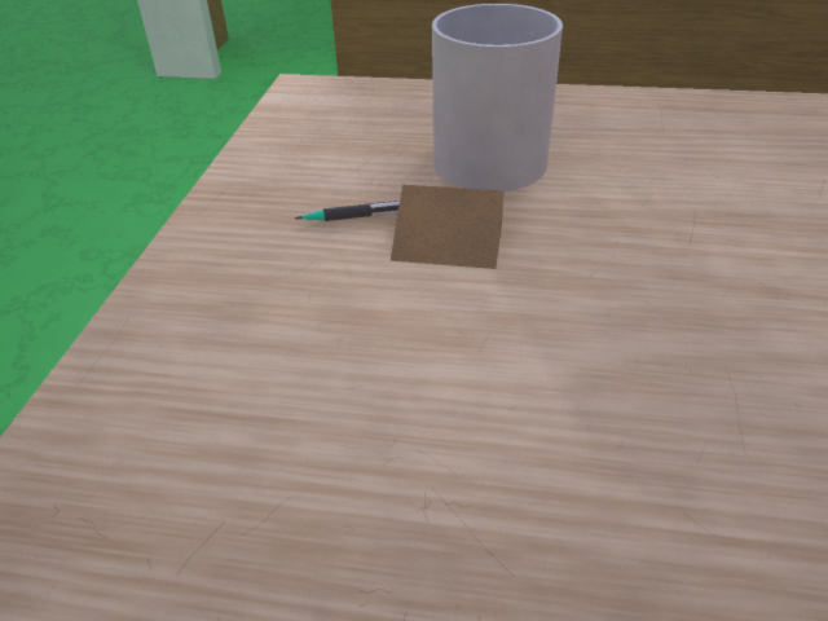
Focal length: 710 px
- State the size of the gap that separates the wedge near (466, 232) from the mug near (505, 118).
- around 0.046 meters
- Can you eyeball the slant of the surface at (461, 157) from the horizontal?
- around 90 deg
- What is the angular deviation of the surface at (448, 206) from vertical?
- around 61 deg
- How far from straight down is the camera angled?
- around 50 deg
